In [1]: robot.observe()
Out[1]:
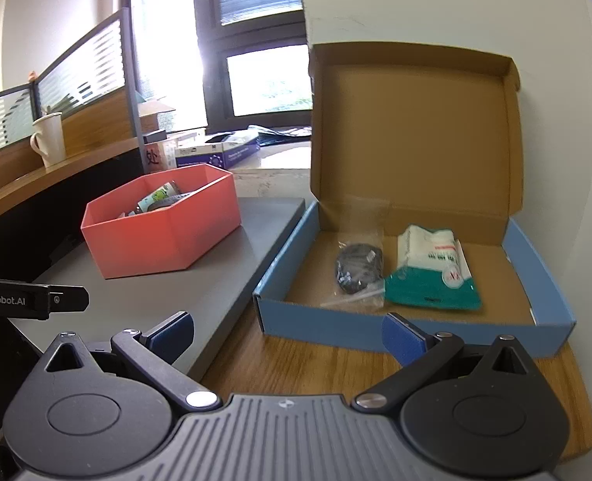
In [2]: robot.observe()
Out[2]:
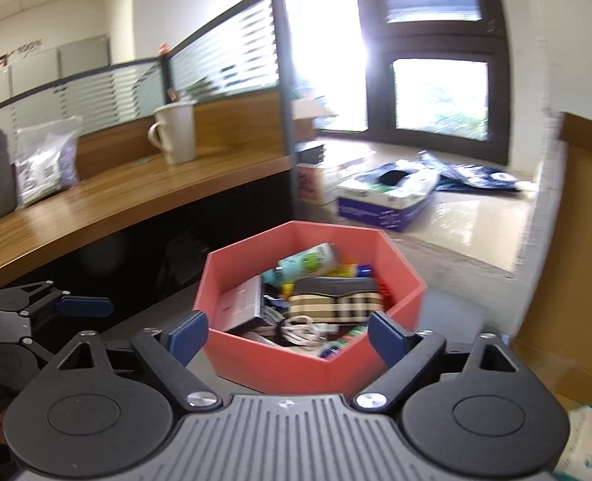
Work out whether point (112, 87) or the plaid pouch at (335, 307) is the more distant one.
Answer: point (112, 87)
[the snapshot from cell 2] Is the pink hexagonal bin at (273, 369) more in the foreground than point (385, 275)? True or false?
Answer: true
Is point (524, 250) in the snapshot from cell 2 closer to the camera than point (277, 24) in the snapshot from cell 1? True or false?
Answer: true
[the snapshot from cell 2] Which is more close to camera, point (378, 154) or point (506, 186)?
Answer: point (506, 186)
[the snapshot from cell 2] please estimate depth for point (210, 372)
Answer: 11.8 inches
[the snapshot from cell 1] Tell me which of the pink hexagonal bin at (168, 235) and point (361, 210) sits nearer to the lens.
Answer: the pink hexagonal bin at (168, 235)
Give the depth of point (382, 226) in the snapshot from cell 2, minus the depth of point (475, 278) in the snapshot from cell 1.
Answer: 5.4 inches
